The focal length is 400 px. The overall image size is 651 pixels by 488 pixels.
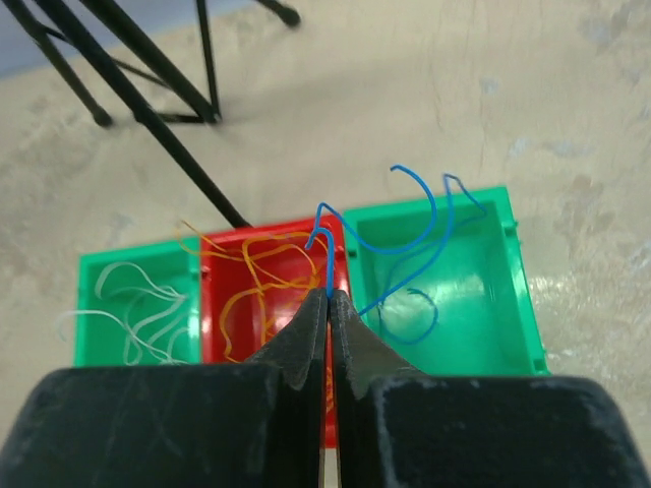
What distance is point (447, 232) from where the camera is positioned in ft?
1.118

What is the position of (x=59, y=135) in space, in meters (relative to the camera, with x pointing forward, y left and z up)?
(0.500, 0.346, 0.145)

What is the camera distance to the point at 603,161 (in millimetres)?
346

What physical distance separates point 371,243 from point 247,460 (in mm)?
317

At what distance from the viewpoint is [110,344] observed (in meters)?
0.361

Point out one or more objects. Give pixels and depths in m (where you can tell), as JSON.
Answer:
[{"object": "thin blue cable", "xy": [433, 208]}, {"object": "red bin", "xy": [220, 326], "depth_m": 0.319}, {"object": "orange cables", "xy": [259, 285]}]

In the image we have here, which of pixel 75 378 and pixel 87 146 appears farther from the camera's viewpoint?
pixel 87 146

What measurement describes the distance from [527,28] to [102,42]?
1.698 ft

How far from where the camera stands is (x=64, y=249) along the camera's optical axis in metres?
0.458

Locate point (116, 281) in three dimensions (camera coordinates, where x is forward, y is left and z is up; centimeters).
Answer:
(36.6, 20.0, -2.8)

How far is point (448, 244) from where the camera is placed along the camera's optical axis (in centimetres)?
35.8

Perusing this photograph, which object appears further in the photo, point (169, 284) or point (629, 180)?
point (169, 284)

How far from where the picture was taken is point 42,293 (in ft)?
1.482

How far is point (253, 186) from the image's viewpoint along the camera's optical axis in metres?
0.419

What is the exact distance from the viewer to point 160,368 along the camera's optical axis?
0.111ft

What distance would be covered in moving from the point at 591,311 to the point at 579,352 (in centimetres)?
3.5

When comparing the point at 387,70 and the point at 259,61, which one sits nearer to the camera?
the point at 387,70
